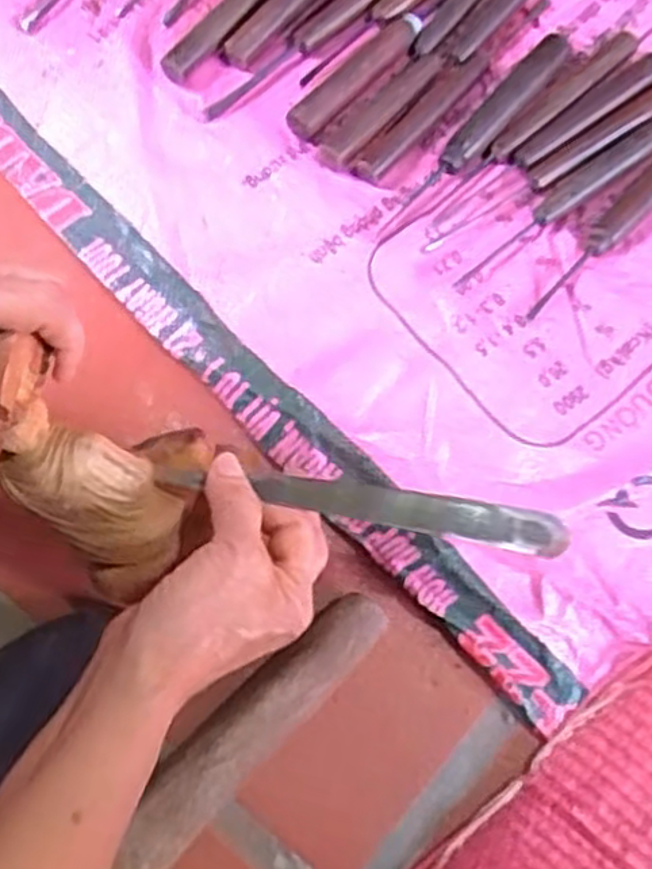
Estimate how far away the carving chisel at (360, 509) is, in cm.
44.5
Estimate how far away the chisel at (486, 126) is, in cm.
59.1
